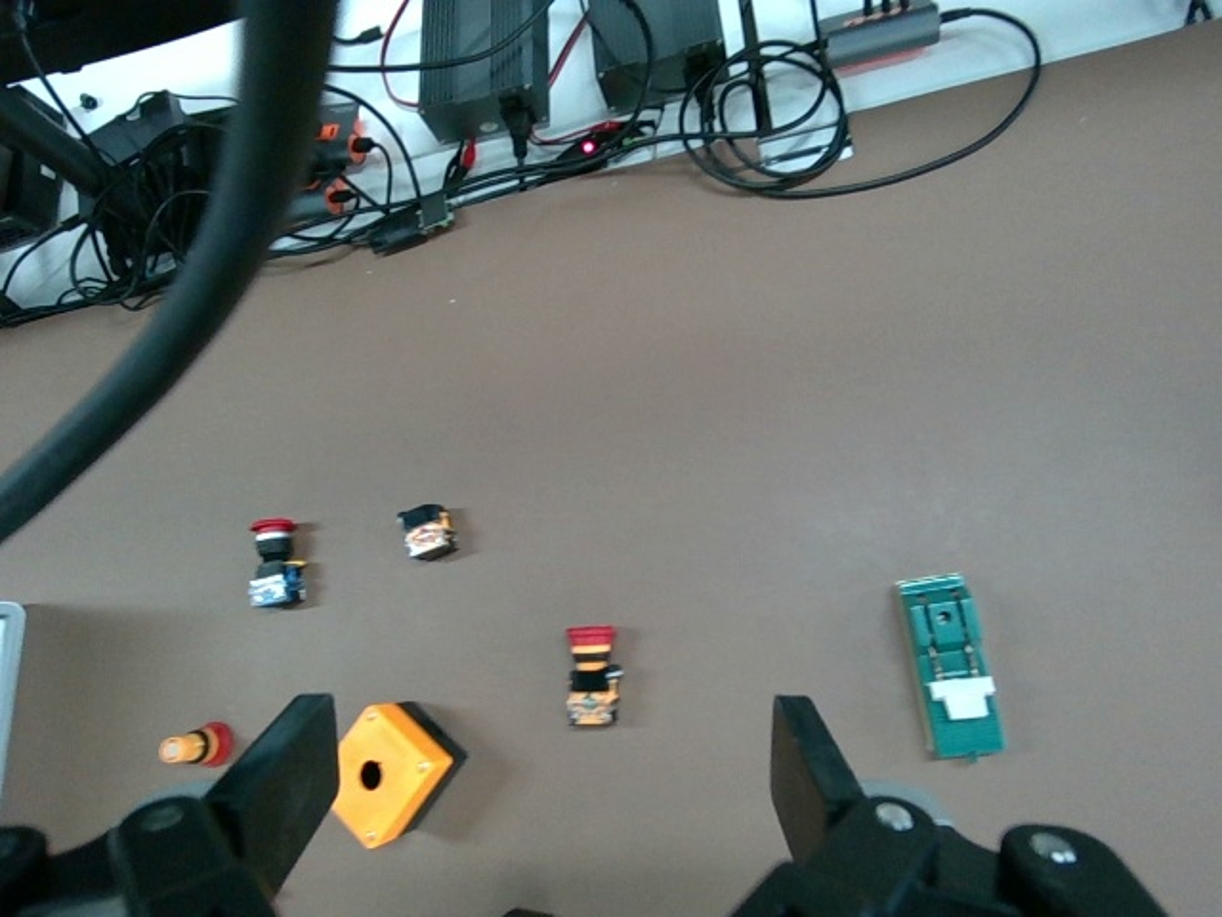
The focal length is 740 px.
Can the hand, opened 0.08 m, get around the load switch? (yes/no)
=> yes
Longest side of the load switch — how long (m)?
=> around 0.121 m
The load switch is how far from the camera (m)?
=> around 0.501 m
